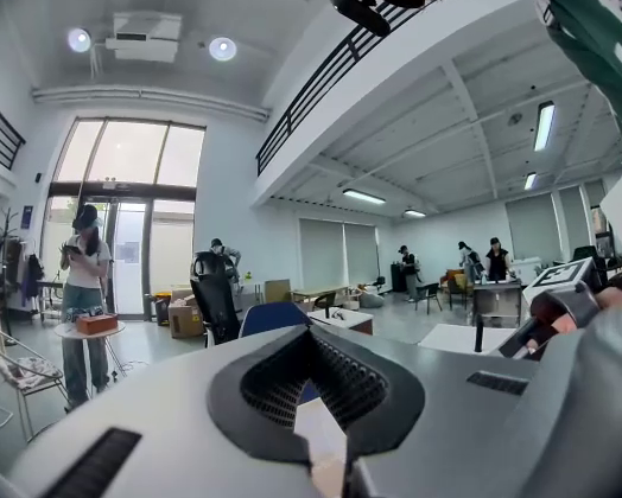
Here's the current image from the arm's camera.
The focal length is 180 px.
Quick check: how far is the surface at (298,75) from the surface at (381,321)? around 17 feet
How far from the camera would you say the surface at (381,321) is? around 11 feet
Distance of the surface at (461,212) from the lens? around 15 feet
Distance from camera to the surface at (359,286) minus distance to the surface at (380,321): what is it? around 6 feet
What distance is the surface at (267,254) from the camera at? around 13 feet
distance from camera to the surface at (298,75)? around 9 feet
